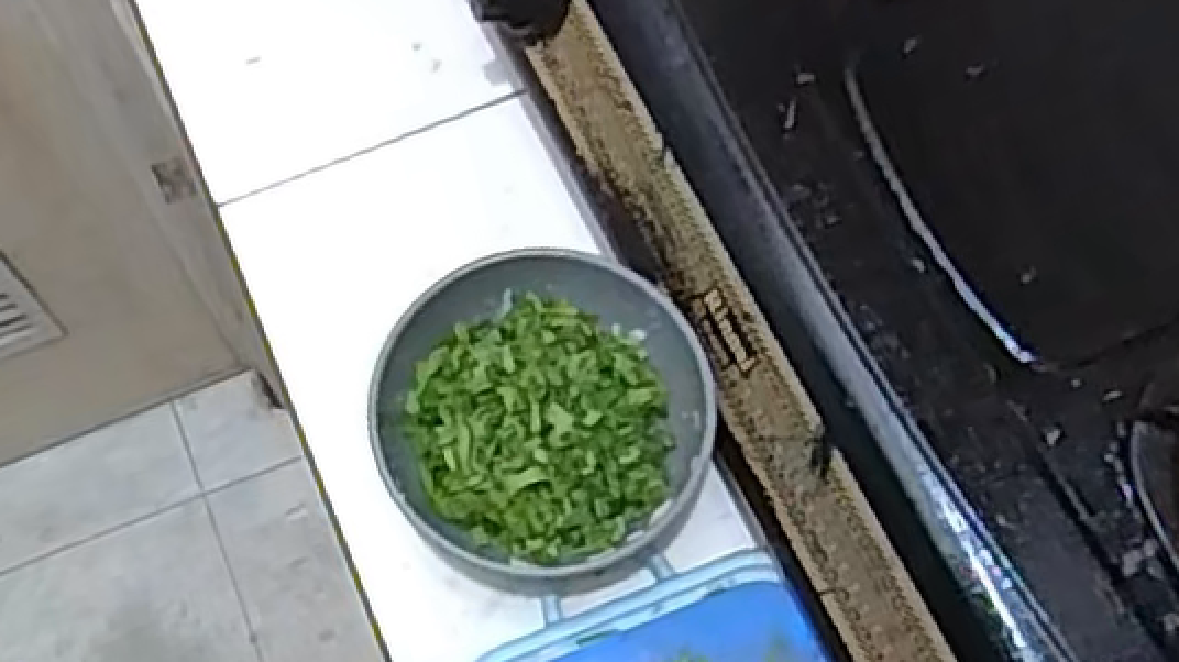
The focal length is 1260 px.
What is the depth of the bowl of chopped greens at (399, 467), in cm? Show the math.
Edge pixels: (366, 420), (717, 420)
Real size ~ 17.3 cm
Apparent size = 717 - 366 = 351 px
Distance from the camera = focal length * real size / apparent size = 1260 * 17.3 / 351 = 62.1 cm
